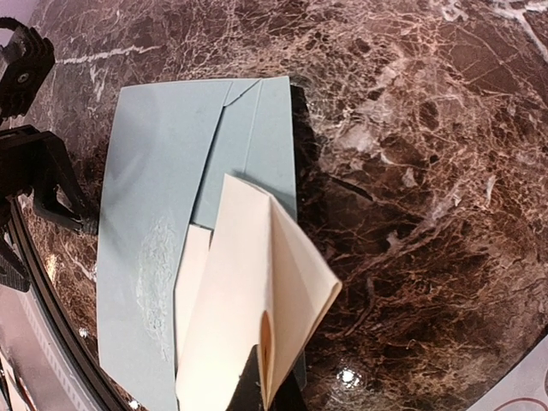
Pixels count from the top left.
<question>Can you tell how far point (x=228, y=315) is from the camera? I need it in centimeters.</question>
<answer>11.8 cm</answer>
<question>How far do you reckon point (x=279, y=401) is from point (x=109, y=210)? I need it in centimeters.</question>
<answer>16.4 cm</answer>
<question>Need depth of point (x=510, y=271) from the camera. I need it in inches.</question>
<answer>3.0 in</answer>
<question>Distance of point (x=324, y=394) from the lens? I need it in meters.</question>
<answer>0.109 m</answer>
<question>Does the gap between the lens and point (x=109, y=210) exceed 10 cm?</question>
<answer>Yes</answer>
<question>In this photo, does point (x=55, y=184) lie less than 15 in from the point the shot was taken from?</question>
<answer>Yes</answer>
